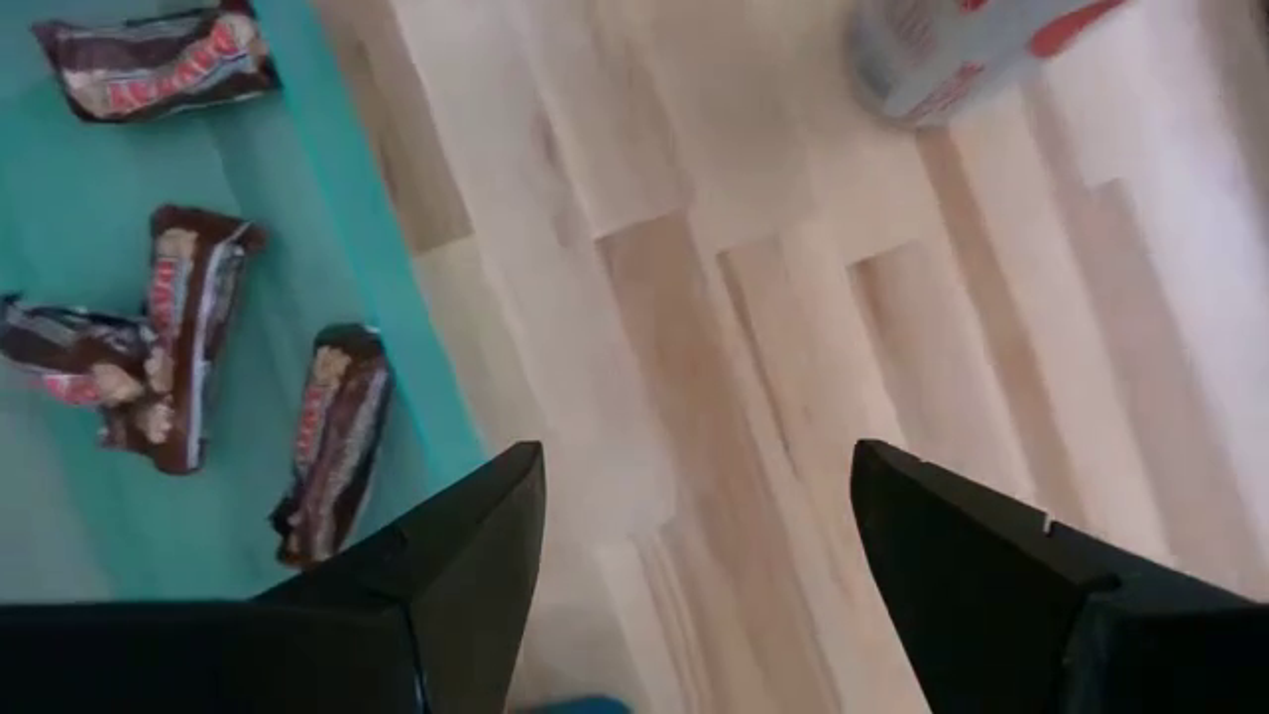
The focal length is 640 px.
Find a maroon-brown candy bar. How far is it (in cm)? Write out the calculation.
Location: (349, 375)
Endpoints: (297, 438), (374, 457)
Size in the image = √((374 − 297)² + (457 − 438)²) = 79 px
Physical size ≈ 2.8 cm
Distance = focal length × physical size ÷ size in the image = 640 × 2.8 ÷ 79 = 22.7 cm
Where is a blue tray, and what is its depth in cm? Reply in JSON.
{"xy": [262, 159], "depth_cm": 25.9}
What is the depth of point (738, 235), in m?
0.258
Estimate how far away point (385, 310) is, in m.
0.261
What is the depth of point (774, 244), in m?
0.257
